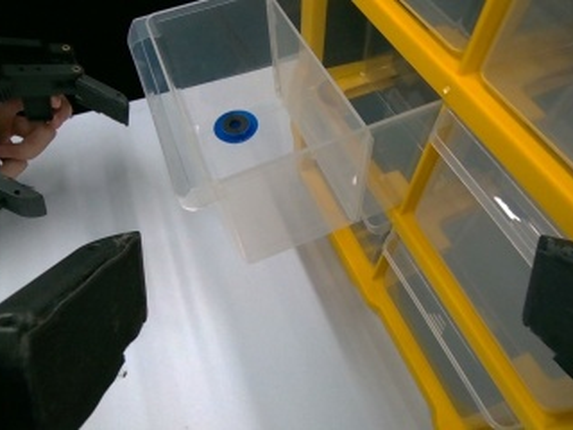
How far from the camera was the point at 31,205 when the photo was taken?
228mm

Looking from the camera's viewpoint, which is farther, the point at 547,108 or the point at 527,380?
the point at 527,380

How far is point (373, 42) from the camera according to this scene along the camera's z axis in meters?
0.263

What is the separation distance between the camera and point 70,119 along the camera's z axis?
437 millimetres

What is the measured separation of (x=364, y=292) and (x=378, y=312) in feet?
0.061

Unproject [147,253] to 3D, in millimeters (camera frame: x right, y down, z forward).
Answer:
(-123, 34, 350)

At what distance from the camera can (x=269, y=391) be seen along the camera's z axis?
0.287 meters

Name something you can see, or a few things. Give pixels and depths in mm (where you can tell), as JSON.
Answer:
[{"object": "small blue ring", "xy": [235, 126]}, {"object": "pulled-out drawer", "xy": [274, 180], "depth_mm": 156}]

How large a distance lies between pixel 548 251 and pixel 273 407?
25.1 centimetres

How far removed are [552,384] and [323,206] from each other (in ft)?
0.411

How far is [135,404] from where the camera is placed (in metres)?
0.284

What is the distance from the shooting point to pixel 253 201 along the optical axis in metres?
0.163

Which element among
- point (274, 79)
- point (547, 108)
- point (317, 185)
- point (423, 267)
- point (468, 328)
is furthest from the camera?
point (274, 79)

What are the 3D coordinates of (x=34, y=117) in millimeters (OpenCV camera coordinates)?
(-194, -75, 303)

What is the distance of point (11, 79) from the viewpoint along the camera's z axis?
266 mm

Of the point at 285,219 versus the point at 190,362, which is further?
the point at 190,362

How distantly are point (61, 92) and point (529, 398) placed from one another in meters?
0.349

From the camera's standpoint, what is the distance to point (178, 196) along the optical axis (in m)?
0.148
